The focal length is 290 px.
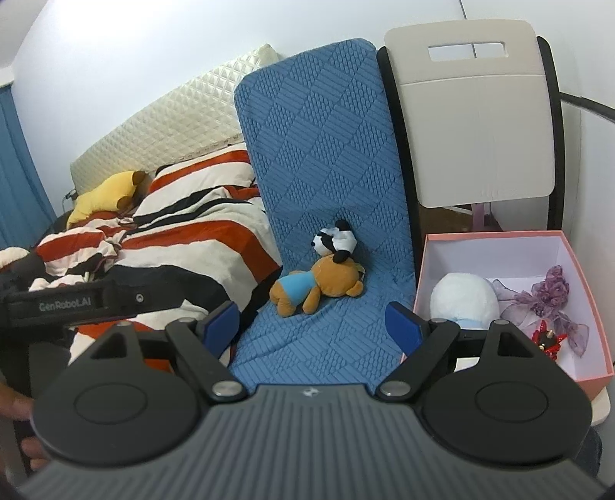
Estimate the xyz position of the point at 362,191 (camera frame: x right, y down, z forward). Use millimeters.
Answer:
(111, -118, 561)

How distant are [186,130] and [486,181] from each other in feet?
3.899

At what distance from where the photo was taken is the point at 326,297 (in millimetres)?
631

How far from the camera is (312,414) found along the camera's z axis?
5.1 cm

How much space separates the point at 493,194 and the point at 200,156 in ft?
3.821

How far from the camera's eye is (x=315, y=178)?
0.590 metres

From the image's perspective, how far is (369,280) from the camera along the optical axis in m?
0.640

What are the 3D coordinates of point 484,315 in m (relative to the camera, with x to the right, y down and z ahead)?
(0.255, 0.096, 0.348)

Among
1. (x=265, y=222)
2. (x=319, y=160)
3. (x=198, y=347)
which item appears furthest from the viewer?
(x=265, y=222)

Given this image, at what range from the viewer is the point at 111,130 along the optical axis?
126.3cm

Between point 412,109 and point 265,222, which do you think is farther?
point 265,222

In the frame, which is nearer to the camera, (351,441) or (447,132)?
(351,441)

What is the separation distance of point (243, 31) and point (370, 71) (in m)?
0.844

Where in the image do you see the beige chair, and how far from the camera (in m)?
(477, 134), 0.390 m

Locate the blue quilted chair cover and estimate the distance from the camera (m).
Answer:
(327, 161), 0.560 m

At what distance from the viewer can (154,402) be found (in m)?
0.049

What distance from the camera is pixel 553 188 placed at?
14.74 inches

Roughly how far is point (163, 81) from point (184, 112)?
0.250 meters

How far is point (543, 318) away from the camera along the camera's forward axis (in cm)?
35.8
